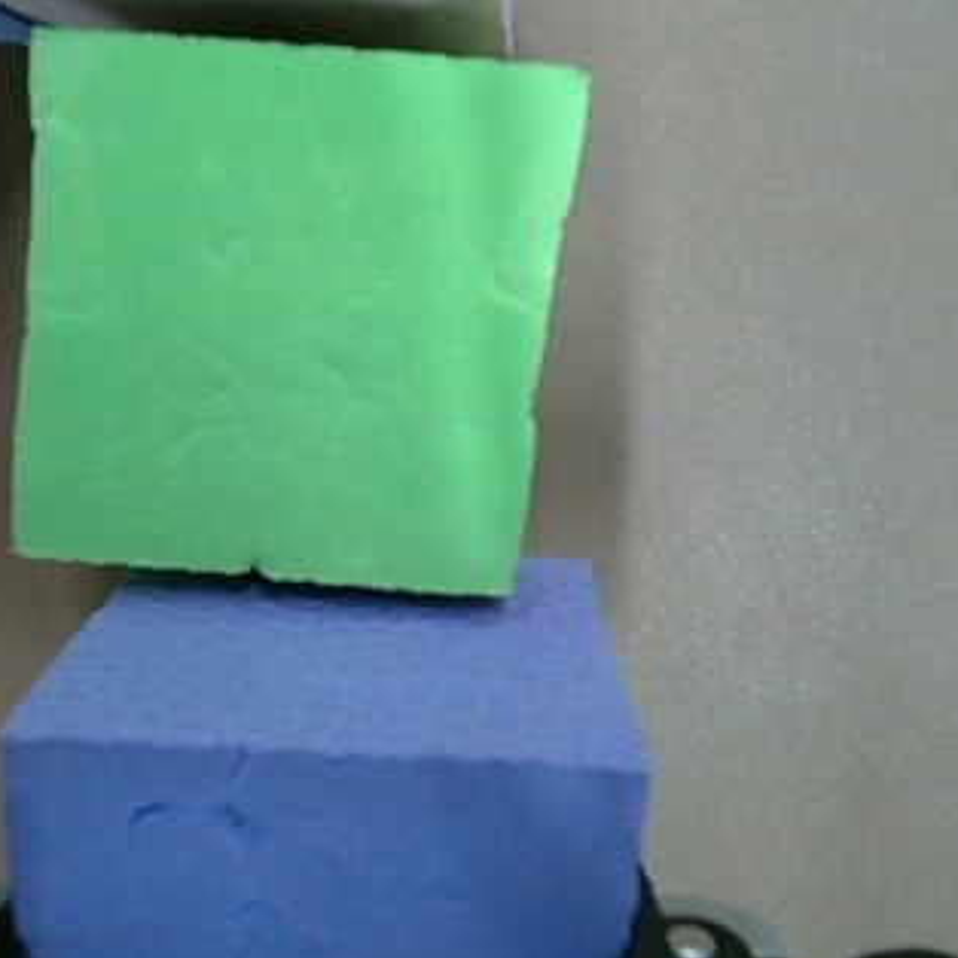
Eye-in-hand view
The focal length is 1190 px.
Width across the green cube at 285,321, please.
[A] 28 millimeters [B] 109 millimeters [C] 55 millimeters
C
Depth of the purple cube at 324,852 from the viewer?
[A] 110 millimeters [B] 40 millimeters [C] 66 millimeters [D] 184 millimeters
A
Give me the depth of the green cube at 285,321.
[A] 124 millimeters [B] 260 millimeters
A
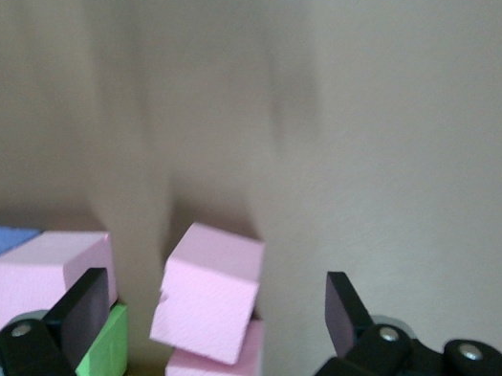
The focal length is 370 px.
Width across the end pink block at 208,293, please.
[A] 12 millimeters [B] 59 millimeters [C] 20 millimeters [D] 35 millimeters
B
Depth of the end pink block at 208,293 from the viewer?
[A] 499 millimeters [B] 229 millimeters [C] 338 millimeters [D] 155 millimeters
B
